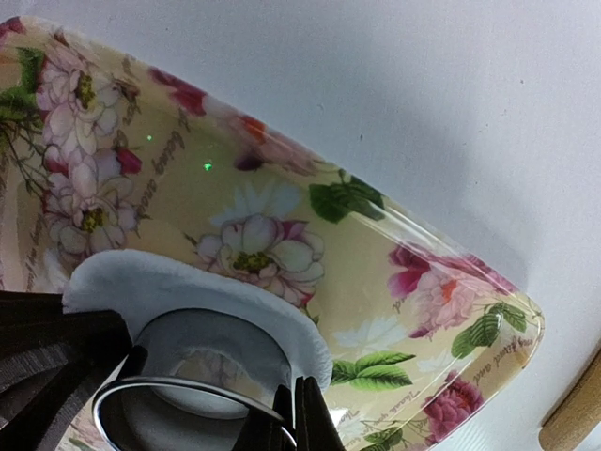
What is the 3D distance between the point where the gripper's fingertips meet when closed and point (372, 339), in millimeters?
29

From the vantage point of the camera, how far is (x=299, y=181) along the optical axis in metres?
0.081

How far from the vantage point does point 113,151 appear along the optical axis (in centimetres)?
7.9

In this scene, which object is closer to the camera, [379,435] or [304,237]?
[304,237]

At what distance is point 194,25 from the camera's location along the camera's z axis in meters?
0.070

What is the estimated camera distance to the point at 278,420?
0.068 meters

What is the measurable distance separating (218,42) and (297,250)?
6.0cm

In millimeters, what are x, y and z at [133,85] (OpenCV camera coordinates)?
(-39, -34, 68)

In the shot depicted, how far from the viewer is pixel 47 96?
72mm

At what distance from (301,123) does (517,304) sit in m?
0.088

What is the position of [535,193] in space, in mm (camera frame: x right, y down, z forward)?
(81, -11, 88)

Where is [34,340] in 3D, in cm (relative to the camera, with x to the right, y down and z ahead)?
(-6.2, 2.7, 5.7)

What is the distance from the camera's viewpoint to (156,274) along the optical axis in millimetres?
84

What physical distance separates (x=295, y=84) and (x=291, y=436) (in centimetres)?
8.8

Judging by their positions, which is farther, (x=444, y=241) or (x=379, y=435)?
(x=379, y=435)

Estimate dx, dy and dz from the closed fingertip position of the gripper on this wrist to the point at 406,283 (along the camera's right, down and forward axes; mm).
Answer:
(32, -34, 1)

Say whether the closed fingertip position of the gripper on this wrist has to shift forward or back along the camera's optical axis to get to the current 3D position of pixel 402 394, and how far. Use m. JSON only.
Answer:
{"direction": "forward", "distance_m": 0.020}

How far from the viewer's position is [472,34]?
0.232 feet

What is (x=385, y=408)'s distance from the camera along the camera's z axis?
117 millimetres

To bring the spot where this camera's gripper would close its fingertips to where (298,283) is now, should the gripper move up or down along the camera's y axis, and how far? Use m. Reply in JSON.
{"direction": "up", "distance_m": 0.035}

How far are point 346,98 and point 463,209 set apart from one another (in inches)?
1.90

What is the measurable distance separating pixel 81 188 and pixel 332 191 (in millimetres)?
73

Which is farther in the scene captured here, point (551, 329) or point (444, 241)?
point (551, 329)

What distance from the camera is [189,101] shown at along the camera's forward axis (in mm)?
64

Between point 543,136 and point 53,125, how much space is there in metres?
0.153
